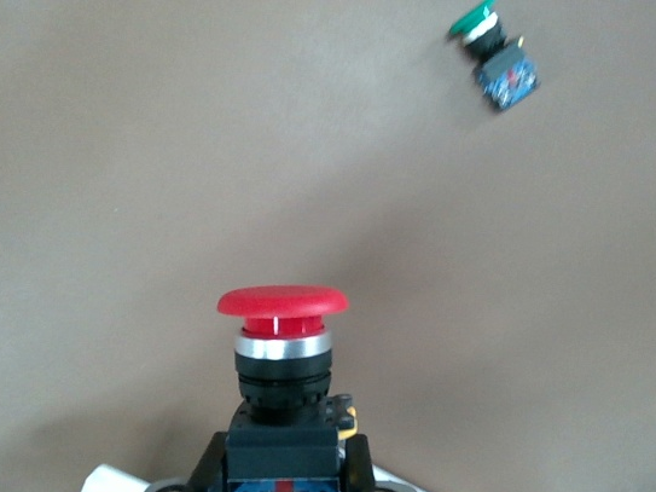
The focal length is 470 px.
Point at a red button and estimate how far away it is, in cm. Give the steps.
Location: (276, 311)
Endpoints: (221, 311), (337, 311)
Size in pixels = 337 − 221 = 116 px
Real size ≈ 3.5 cm
Depth = focal length × real size ÷ size in pixels = 470 × 3.5 ÷ 116 = 14.2 cm
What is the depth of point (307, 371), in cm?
13.8
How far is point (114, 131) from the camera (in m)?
0.419
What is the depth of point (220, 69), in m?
0.398
